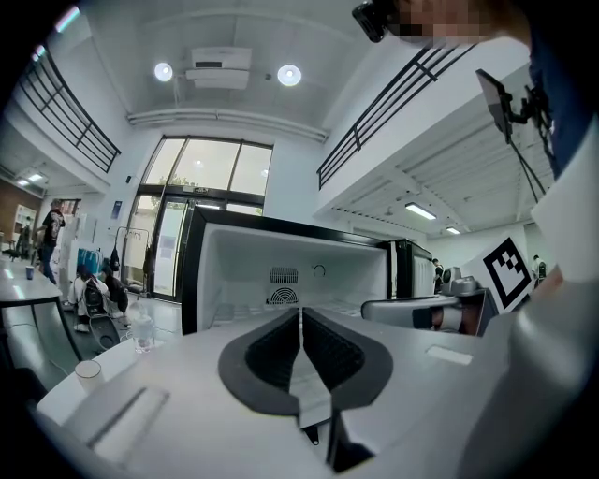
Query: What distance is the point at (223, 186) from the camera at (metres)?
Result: about 2.87 meters
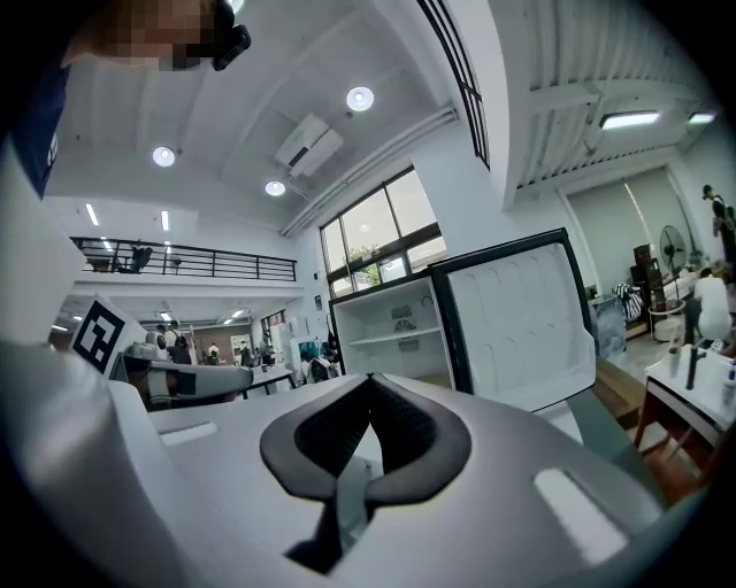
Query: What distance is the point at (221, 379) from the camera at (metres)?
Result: about 0.12 meters
